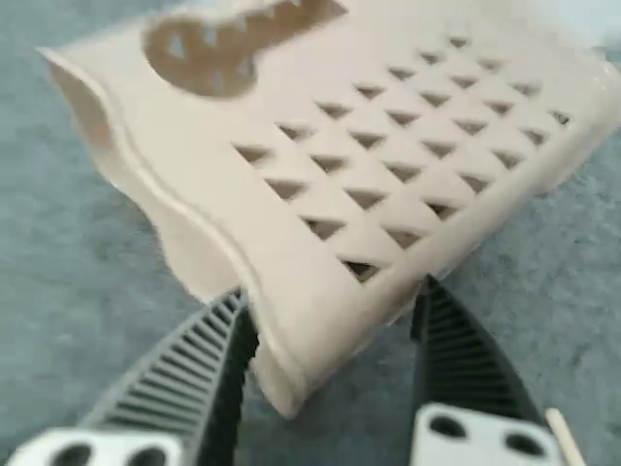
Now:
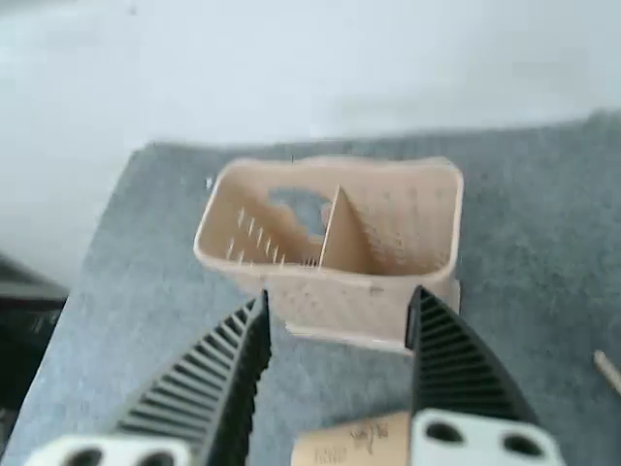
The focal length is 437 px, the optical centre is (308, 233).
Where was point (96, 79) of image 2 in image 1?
out of view
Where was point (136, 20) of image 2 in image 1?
out of view
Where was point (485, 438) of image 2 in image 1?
on the gripper
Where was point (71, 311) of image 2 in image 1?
out of view
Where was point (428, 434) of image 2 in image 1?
on the gripper
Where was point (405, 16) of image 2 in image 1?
out of view
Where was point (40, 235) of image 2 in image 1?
out of view
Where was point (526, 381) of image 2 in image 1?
hidden
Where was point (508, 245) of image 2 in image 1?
hidden
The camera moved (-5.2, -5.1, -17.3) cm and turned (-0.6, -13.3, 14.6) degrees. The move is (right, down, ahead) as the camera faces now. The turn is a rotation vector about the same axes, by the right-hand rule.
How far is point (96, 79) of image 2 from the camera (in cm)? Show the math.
Same point in image 1: out of view, so can't triangulate
Depth ≈ 47.4 cm
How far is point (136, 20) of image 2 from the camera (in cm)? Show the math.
Same point in image 1: out of view, so can't triangulate
Depth ≈ 39.9 cm
